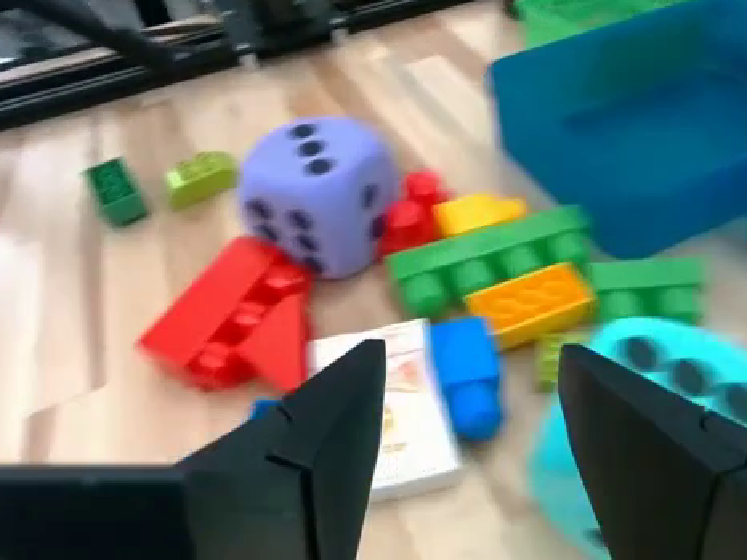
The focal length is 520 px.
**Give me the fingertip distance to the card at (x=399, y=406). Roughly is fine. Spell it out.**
seventeen centimetres

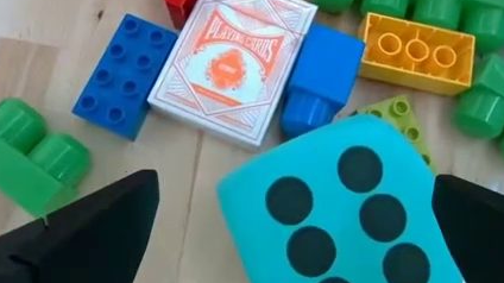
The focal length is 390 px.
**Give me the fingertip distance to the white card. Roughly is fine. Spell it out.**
thirteen centimetres

